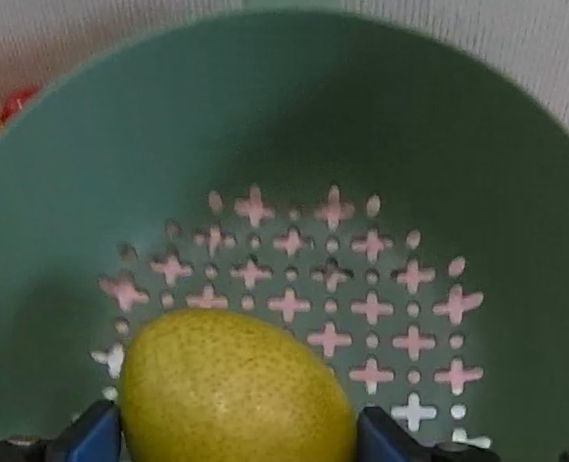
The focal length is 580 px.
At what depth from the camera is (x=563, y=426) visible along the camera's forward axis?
0.461ft

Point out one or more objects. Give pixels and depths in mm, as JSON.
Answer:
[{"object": "green colander", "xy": [548, 188], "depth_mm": 163}, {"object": "yellow-green pear", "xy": [238, 423], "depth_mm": 108}]

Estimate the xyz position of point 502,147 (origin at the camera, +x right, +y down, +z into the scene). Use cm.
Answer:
(6.8, -2.7, 17.3)

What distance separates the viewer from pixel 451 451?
0.314ft

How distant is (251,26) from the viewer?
175 mm

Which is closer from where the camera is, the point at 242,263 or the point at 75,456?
the point at 75,456

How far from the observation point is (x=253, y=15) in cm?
17.3

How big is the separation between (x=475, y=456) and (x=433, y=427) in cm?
8.3

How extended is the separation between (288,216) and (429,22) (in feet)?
0.320

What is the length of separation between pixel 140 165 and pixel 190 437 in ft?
0.339

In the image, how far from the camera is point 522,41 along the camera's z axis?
0.217 meters

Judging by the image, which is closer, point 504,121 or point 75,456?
point 75,456

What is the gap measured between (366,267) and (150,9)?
139 mm

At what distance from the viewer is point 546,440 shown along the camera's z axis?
0.476 ft

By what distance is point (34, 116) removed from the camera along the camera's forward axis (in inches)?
5.94

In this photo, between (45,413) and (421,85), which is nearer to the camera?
(45,413)

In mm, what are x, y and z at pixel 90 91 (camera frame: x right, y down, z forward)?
(-56, -42, 162)

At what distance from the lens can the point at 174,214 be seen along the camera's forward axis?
0.200 m
